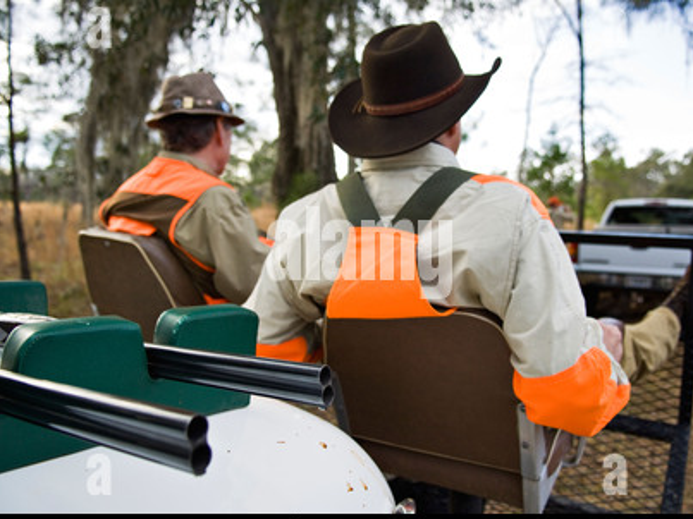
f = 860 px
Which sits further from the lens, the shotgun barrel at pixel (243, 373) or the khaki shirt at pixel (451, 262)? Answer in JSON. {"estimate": "khaki shirt"}
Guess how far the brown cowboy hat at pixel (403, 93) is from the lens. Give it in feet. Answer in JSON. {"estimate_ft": 6}
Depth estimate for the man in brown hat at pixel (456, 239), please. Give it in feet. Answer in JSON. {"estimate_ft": 5}
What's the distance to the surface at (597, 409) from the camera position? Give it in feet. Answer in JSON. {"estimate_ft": 5}
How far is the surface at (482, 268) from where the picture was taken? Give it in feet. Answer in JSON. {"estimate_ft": 5}
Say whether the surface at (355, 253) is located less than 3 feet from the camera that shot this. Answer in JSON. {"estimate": false}
